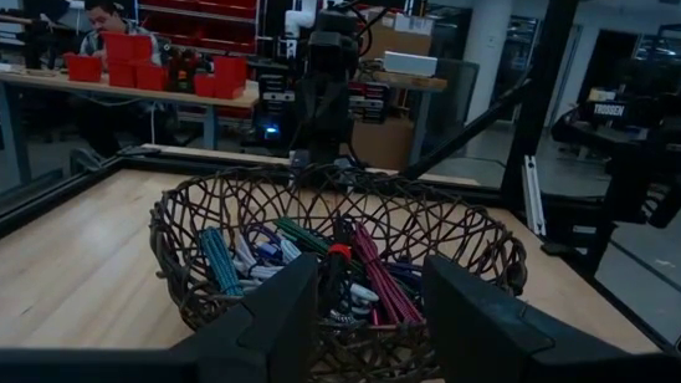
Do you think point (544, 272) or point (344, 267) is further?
point (544, 272)

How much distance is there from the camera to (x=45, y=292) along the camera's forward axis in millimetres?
376

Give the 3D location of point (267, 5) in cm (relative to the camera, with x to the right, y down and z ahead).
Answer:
(-71.8, -183.3, 402.7)

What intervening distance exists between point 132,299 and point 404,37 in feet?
7.989

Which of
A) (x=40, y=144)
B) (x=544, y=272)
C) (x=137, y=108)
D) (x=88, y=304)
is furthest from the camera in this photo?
(x=40, y=144)

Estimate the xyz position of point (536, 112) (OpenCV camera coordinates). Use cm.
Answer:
(34.4, -13.8, 70.8)

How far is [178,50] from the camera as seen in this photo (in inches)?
85.71

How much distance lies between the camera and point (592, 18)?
4.627 m

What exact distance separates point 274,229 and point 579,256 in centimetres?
45.4

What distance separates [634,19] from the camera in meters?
4.570

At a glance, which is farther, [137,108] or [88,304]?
[137,108]

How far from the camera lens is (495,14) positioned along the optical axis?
4.600 m

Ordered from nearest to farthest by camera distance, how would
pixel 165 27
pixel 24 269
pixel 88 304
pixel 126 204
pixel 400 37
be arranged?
pixel 88 304 < pixel 24 269 < pixel 126 204 < pixel 400 37 < pixel 165 27

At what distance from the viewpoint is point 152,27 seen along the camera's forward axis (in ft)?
13.523

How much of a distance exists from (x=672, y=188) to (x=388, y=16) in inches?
83.24

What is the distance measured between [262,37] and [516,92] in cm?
374.6

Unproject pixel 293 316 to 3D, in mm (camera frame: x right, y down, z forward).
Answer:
(-8, 22, 71)

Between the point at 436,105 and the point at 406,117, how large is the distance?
271 millimetres

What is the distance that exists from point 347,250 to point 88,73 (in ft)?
7.503

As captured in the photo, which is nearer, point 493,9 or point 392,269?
point 392,269

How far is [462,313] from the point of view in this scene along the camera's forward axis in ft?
0.262

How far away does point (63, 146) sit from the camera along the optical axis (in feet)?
11.864

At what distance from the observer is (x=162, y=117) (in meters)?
2.915
